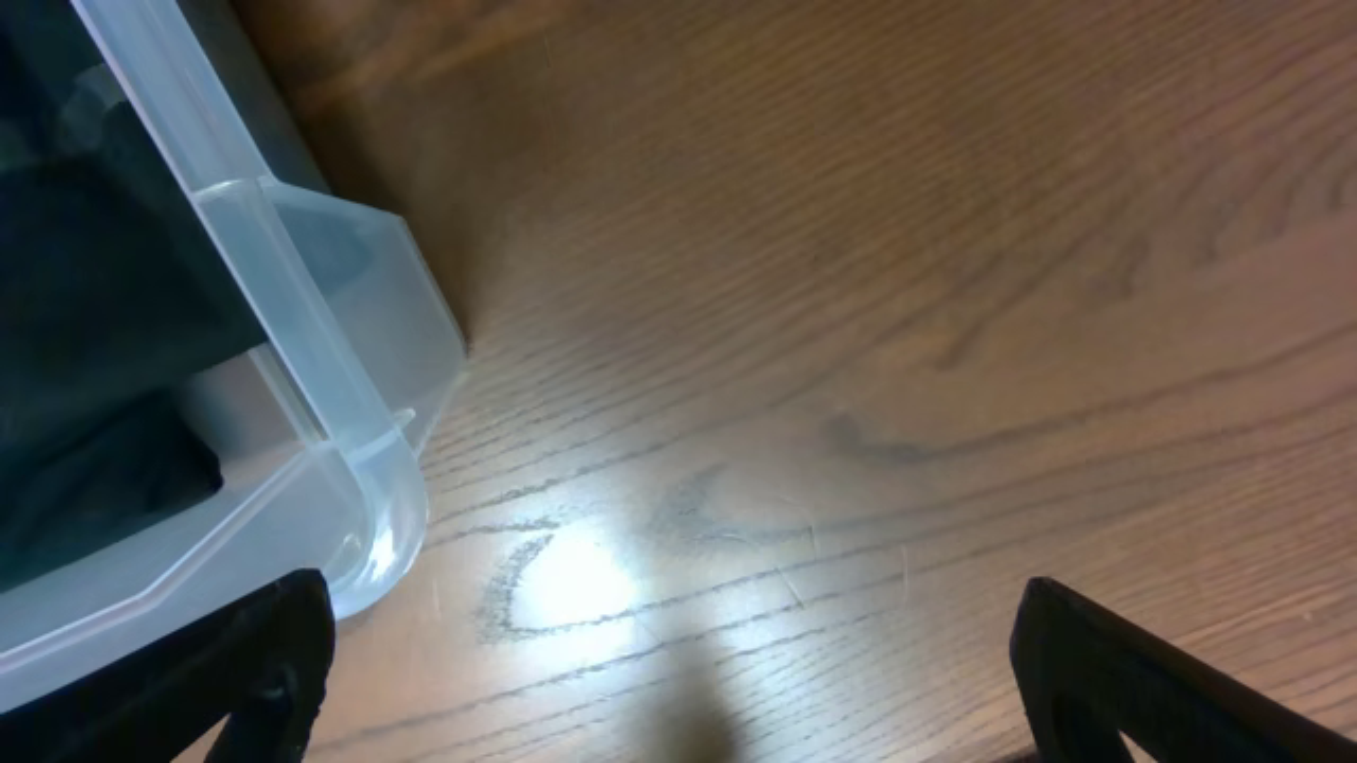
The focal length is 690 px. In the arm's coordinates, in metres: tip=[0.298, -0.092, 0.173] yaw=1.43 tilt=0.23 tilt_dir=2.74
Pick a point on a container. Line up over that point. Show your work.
Container: at (346, 346)
Where the gripper would land: (645, 372)
Gap right in the picture ≈ -0.064 m
Gap up in the picture ≈ 0.031 m
Picture right, in the arm's axes = (cos(yaw), sin(yaw)) = (cos(1.43), sin(1.43)) = (0.140, 0.990)
Picture up, in the arm's axes = (-sin(yaw), cos(yaw)) = (-0.990, 0.140)
Move = gap right * picture right + gap up * picture up = -0.064 * (0.140, 0.990) + 0.031 * (-0.990, 0.140) = (-0.040, -0.059) m
Target = tip + move = (0.298, -0.092) + (-0.040, -0.059) = (0.258, -0.151) m
Distance to move = sqrt((-0.040)^2 + (-0.059)^2) = 0.071 m
Lined up to begin with (within 0.02 m)? 0.071 >= 0.02, so no
